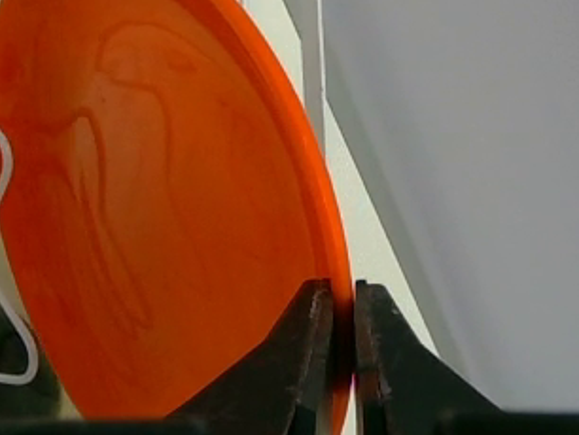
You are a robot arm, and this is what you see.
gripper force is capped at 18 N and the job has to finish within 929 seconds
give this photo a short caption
an orange dish with its rim between dark gripper fingers.

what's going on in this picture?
a gripper has its dark fingers on either side of the rim of a shiny orange dish, with a plain grey surface off to the right and some white curved edges at the left.

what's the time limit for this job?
929 seconds

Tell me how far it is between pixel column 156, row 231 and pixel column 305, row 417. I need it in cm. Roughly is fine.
12 cm

